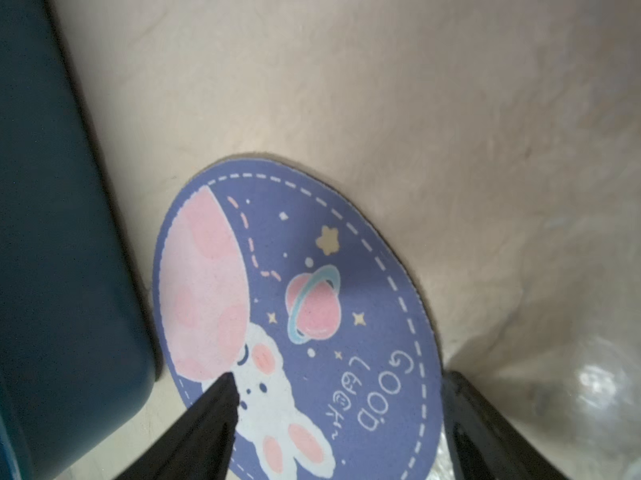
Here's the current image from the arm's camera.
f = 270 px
What depth would a depth sensor at the camera report for point (532, 413)? Tell me briefly.
7.3 cm, roughly.
is point (167, 351) closer than 7 cm to the camera
nope
Which is more close to camera, point (216, 363) or point (442, 69)? Tell me briefly.
That's point (442, 69).
Under 21 cm from the camera, point (293, 112)?
yep
Depth reading at point (484, 288)? Tell me briefly.
About 7.4 cm from the camera.
From where this photo was taken, how far away is point (295, 456)? Tell me briefly.
Roughly 12.8 cm.
